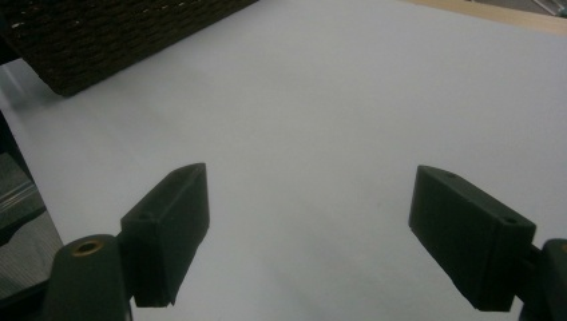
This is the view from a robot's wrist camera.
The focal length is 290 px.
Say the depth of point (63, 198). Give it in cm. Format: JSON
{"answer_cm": 25.0}
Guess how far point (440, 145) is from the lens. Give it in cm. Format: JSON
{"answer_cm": 23.7}
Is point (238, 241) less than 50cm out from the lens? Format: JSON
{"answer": true}
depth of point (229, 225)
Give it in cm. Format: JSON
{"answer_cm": 21.2}
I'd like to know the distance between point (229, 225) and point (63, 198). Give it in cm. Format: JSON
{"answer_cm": 15.6}
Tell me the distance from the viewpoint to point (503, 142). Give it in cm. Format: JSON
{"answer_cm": 23.1}
